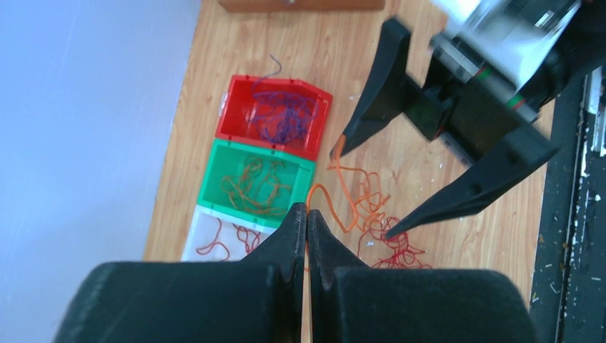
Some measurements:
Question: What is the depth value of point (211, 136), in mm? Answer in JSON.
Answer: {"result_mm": 649}

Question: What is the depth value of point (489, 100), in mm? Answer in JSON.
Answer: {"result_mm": 172}

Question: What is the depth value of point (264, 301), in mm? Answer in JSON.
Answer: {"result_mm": 35}

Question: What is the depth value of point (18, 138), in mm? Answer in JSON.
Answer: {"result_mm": 446}

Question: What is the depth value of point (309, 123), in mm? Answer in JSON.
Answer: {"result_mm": 552}

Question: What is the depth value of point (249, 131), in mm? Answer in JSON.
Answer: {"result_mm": 607}

